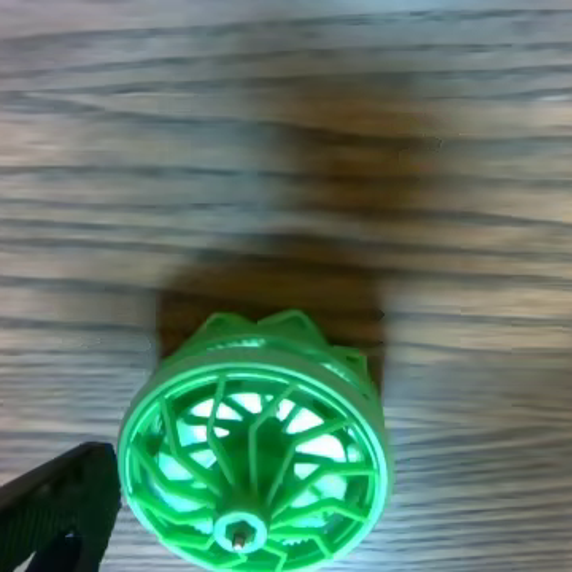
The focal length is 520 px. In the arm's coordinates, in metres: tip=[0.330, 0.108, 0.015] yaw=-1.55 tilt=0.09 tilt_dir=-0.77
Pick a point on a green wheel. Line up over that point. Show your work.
Green wheel: pixel (258, 466)
Where the gripper would land: (353, 473)
Offset right in the image ~ -0.016 m
Offset up in the image ~ 0.006 m
Image right, in the arm's axes = (cos(yaw), sin(yaw)) = (cos(-1.55), sin(-1.55)) = (0.021, -1.000)
Image up, in the arm's axes = (-sin(yaw), cos(yaw)) = (1.000, 0.021)
Move = offset right * image right + offset up * image up = -0.016 * (0.021, -1.000) + 0.006 * (1.000, 0.021) = (0.006, 0.016) m
New position = tip + move = (0.330, 0.108) + (0.006, 0.016) = (0.336, 0.124) m
Length of the move = sqrt(0.006**2 + 0.016**2) = 0.017 m
Lined up to begin with (within 0.02 m)? 0.017 < 0.02, so yes
